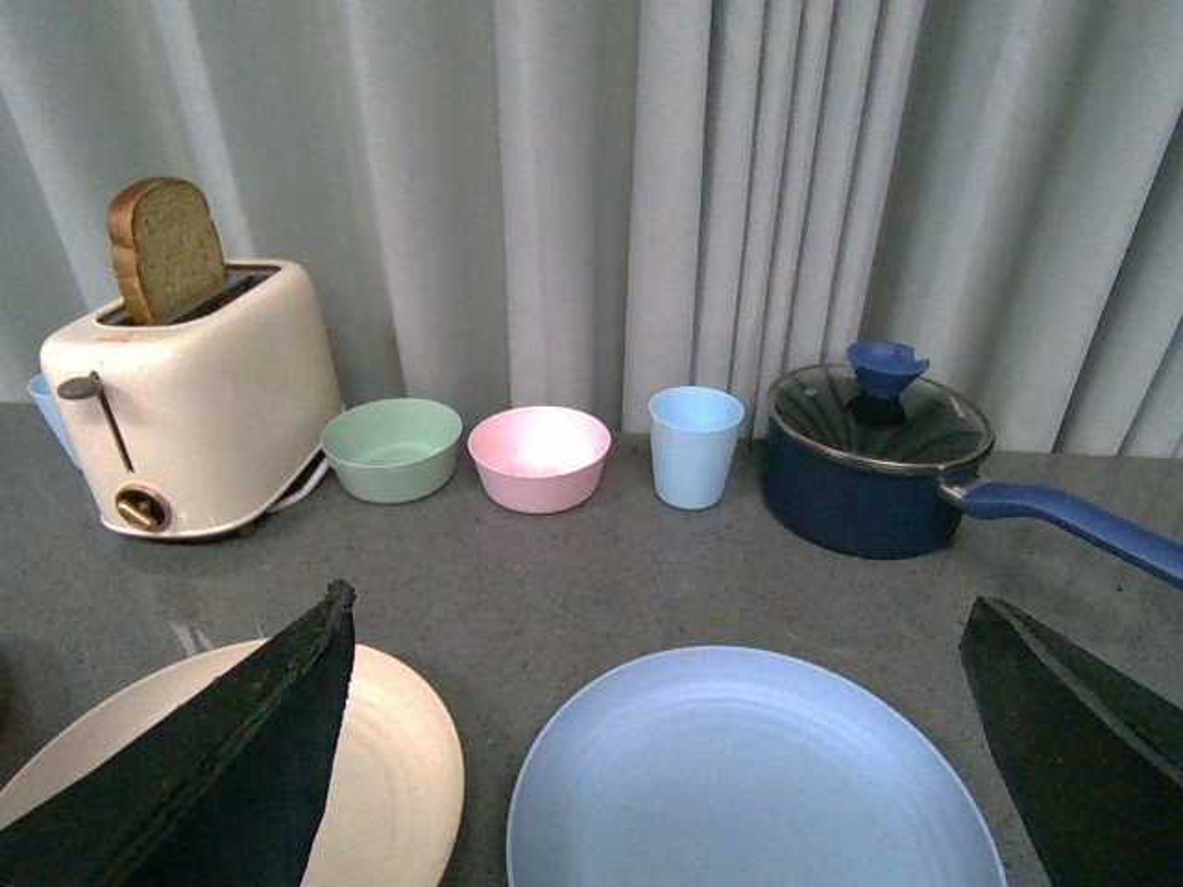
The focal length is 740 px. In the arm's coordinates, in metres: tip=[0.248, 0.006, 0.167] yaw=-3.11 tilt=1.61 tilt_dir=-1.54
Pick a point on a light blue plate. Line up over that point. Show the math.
Light blue plate: pixel (749, 786)
Spot straight below the gripper: below the picture
Gap right in the picture ≈ 0.067 m
Gap up in the picture ≈ 0.178 m
Picture right, in the arm's axes = (cos(yaw), sin(yaw)) = (cos(-3.11), sin(-3.11)) = (-1.000, -0.032)
Picture up, in the arm's axes = (-sin(yaw), cos(yaw)) = (0.032, -1.000)
Move = gap right × picture right + gap up × picture up = 0.067 × (-1.000, -0.032) + 0.178 × (0.032, -1.000) = (-0.061, -0.180) m
Target = tip + move = (0.248, 0.006) + (-0.061, -0.180) = (0.187, -0.174) m
Distance to move = √((-0.061)² + (-0.180)²) = 0.190 m
Already lined up (within 0.02 m)? 0.190 ≥ 0.02, so no
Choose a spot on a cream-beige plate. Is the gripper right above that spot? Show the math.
Cream-beige plate: pixel (398, 765)
Spot straight below the gripper: below the picture
Gap right in the picture ≈ -0.115 m
Gap up in the picture ≈ 0.183 m
Picture right, in the arm's axes = (cos(yaw), sin(yaw)) = (cos(-3.11), sin(-3.11)) = (-1.000, -0.032)
Picture up, in the arm's axes = (-sin(yaw), cos(yaw)) = (0.032, -1.000)
Move = gap right × picture right + gap up × picture up = -0.115 × (-1.000, -0.032) + 0.183 × (0.032, -1.000) = (0.121, -0.179) m
Target = tip + move = (0.248, 0.006) + (0.121, -0.179) = (0.369, -0.173) m
Distance to move = √(0.121² + (-0.179)²) = 0.216 m
Lined up (within 0.02 m)? 0.216 ≥ 0.02, so no
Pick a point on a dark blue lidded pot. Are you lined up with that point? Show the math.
Dark blue lidded pot: pixel (878, 464)
Spot straight below the gripper: below the picture
Gap right in the picture ≈ 0.186 m
Gap up in the picture ≈ 0.367 m
Picture right, in the arm's axes = (cos(yaw), sin(yaw)) = (cos(-3.11), sin(-3.11)) = (-1.000, -0.032)
Picture up, in the arm's axes = (-sin(yaw), cos(yaw)) = (0.032, -1.000)
Move = gap right × picture right + gap up × picture up = 0.186 × (-1.000, -0.032) + 0.367 × (0.032, -1.000) = (-0.174, -0.373) m
Target = tip + move = (0.248, 0.006) + (-0.174, -0.373) = (0.074, -0.367) m
Distance to move = √((-0.174)² + (-0.373)²) = 0.412 m
Lined up (within 0.02 m)? 0.412 ≥ 0.02, so no
